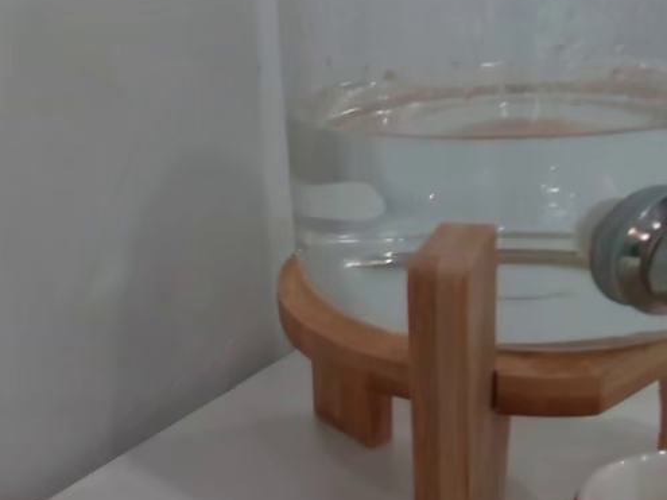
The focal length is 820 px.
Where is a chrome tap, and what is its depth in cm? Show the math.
Position in the image: (639, 247)
Endpoints: (626, 196), (626, 305)
Apparent size = 305 − 196 = 109 px
Actual size ≈ 2.7 cm
Distance from the camera = focal length × actual size ÷ apparent size = 820 × 2.7 ÷ 109 = 20.3 cm
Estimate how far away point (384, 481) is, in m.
0.341
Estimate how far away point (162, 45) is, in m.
0.353
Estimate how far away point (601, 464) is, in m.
0.340
